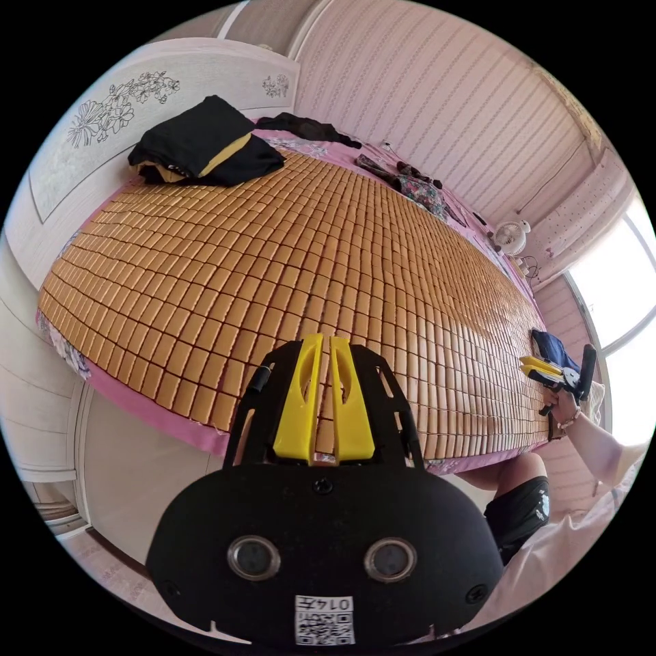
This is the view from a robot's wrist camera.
In this picture, how far from the camera is the surface at (490,279)?
~61.0 cm

What's the range from the camera to the surface at (449,247)?
~55.2 cm

Is the surface at (451,458) more distant from the camera than 9.8 cm? (Y/N)
Y

At what distance from the camera does the surface at (372,379) appear?
~8.9 cm

Less than 70 cm between the lens and the surface at (324,254)? (Y/N)
Y

I need to know if the surface at (166,378) is closer than 8.1 cm to the camera. (Y/N)
N

